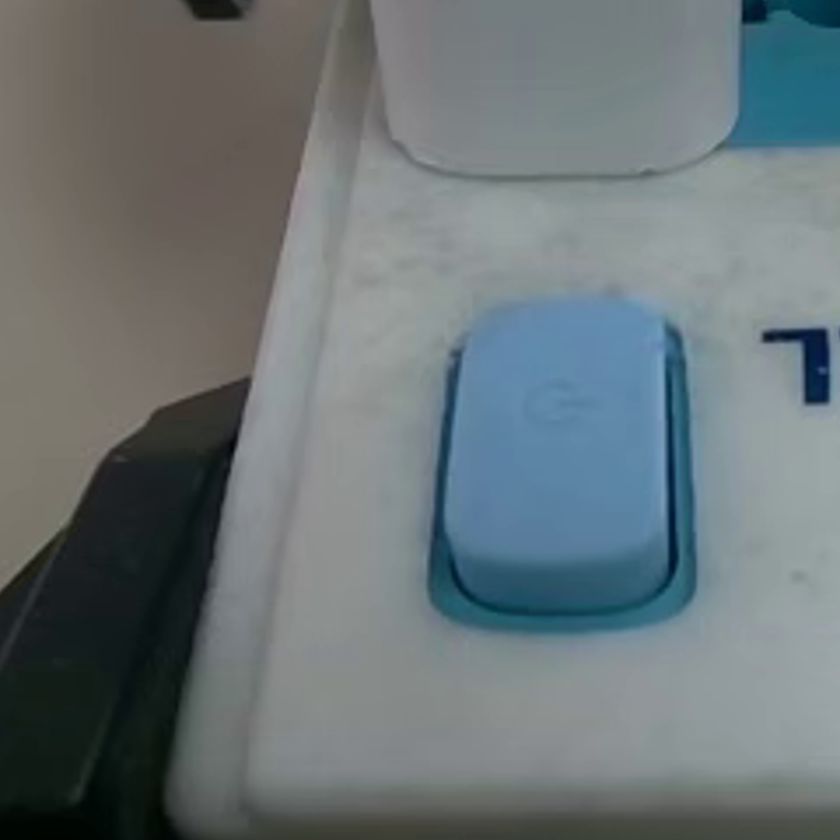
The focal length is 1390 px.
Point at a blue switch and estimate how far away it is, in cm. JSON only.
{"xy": [568, 460], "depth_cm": 6.9}
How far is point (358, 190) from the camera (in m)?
0.088
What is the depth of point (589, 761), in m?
0.061
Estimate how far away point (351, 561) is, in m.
0.068
